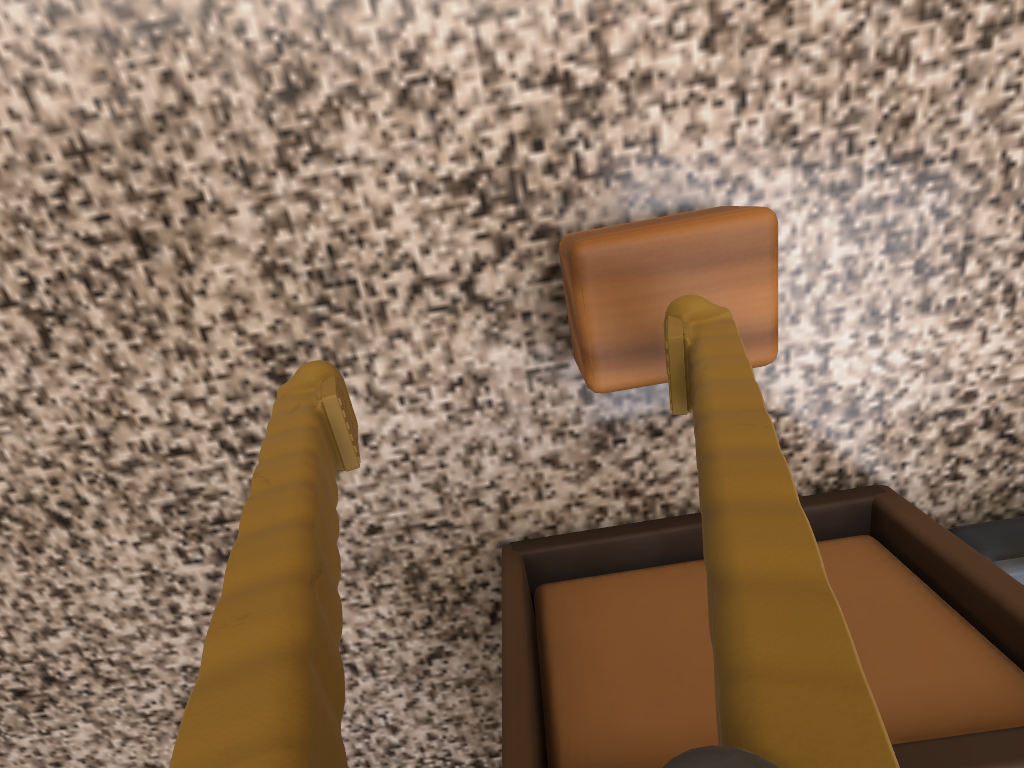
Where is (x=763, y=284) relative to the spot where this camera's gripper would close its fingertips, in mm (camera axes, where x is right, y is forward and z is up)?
(123, 14, 41)

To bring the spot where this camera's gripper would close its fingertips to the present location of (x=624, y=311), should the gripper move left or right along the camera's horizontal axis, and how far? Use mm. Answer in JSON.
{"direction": "right", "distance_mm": 57}

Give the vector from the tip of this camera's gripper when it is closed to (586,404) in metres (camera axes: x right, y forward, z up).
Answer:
(0.051, 0.097, -0.019)

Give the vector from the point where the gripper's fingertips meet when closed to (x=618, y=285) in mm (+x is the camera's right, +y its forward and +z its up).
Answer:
(54, 12, 41)

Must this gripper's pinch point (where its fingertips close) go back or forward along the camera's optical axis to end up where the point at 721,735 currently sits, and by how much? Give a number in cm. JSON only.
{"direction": "back", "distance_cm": 16.8}

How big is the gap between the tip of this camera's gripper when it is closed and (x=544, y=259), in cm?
9.6

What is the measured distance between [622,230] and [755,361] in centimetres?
9.5

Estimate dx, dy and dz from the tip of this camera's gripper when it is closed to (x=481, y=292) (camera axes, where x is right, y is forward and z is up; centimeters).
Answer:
(-1.5, 7.2, 4.8)

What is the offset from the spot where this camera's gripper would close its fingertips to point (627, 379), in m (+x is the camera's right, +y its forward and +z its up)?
(0.061, 0.028, -0.004)

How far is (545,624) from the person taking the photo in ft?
1.029

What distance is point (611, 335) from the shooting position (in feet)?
0.834

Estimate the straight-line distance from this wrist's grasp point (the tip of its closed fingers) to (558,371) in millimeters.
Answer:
95

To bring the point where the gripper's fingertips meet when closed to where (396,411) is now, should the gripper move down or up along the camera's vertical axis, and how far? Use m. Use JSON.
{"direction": "down", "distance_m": 0.024}

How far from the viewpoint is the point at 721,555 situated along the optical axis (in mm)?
88

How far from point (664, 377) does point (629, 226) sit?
0.079 meters

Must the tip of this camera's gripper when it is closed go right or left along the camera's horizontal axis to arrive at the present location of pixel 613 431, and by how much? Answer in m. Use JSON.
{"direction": "right", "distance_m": 0.069}

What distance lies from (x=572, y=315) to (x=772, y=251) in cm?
10.0

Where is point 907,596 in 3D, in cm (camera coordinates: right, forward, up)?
(22.1, 28.8, -11.9)

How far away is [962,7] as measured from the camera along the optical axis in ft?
0.861

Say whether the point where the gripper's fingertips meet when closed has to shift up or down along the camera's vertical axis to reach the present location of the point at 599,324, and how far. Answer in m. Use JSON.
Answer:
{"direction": "up", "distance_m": 0.023}
